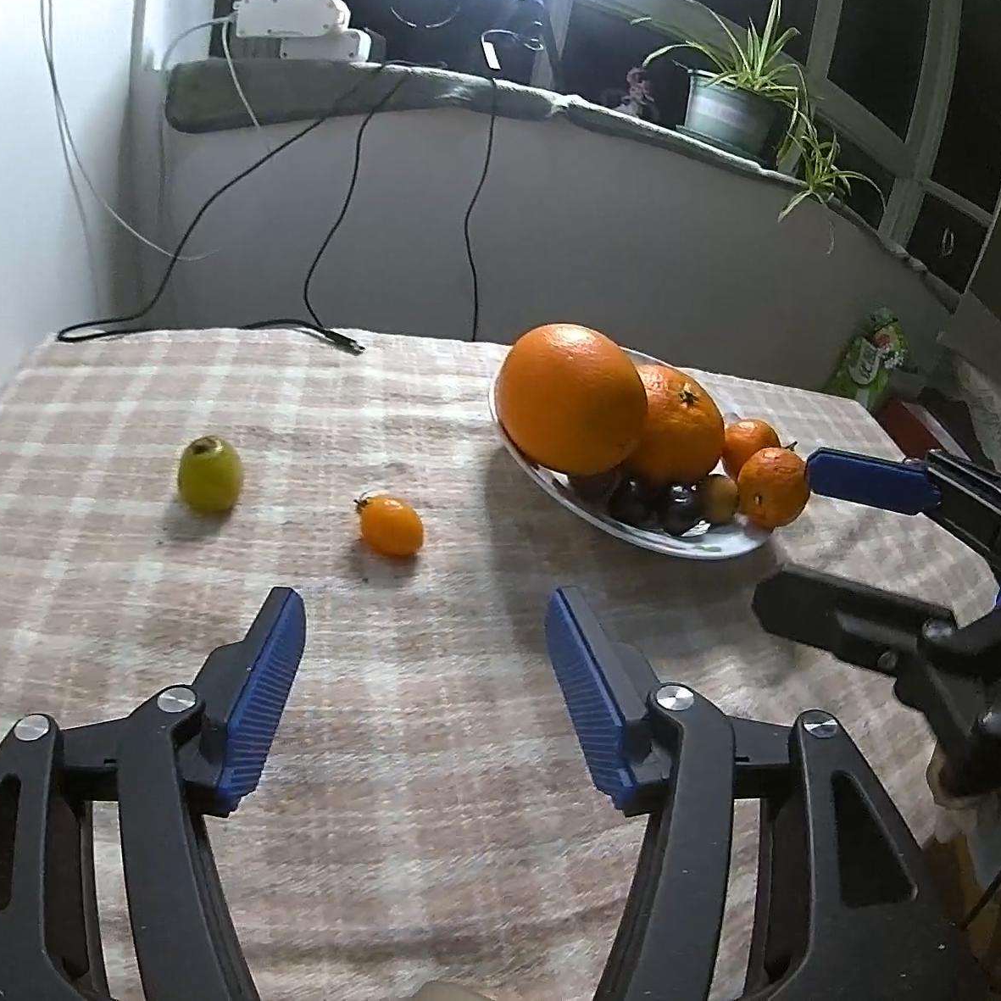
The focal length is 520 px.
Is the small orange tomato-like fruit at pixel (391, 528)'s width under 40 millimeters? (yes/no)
Yes
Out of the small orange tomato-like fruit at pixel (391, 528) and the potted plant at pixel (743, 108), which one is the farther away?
potted plant
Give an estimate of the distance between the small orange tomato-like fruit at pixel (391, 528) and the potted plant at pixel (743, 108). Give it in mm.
764
